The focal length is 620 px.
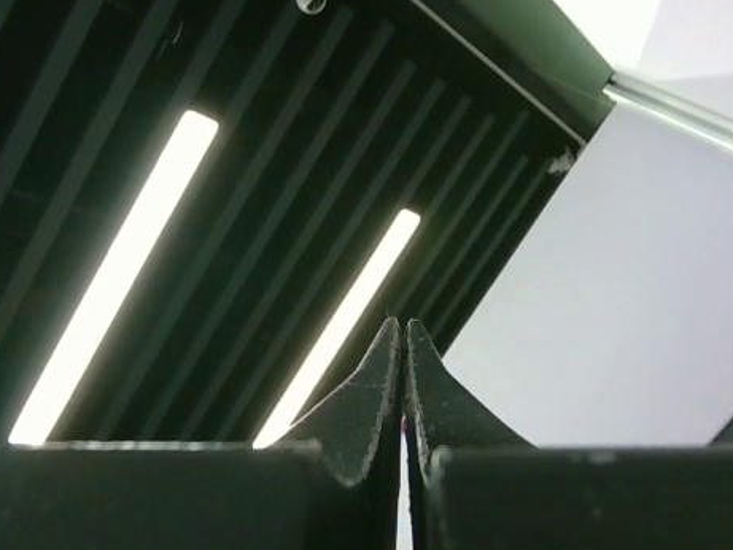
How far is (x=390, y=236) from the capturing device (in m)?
2.319

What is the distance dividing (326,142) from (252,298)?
0.604 m

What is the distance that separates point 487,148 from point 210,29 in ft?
3.847

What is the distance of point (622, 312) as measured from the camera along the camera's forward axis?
2.489 feet

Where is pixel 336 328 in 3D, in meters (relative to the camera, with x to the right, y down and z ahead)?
(-0.114, 0.203, 2.452)

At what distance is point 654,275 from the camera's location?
2.426 ft

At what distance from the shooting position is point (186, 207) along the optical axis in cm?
182.9

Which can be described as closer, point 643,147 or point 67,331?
point 643,147

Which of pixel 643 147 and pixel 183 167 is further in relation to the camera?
pixel 183 167

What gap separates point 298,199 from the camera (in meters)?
2.022

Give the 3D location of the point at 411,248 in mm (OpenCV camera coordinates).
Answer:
(177, -106, 2442)

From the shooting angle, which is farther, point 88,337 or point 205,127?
point 88,337

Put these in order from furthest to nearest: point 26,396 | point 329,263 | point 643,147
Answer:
1. point 329,263
2. point 26,396
3. point 643,147

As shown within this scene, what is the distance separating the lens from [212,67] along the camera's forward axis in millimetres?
1637

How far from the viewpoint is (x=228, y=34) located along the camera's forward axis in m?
1.571

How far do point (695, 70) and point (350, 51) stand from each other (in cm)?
131.3

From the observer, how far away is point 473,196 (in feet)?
7.922

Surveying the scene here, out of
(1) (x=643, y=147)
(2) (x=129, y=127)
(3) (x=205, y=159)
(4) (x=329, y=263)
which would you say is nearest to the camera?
(1) (x=643, y=147)

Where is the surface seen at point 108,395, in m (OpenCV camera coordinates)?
(-0.817, 0.379, 2.058)

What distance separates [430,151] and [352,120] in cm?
35.8

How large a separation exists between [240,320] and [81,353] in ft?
1.628

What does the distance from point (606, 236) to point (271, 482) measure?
0.826 m

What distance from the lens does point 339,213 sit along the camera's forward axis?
215.1cm
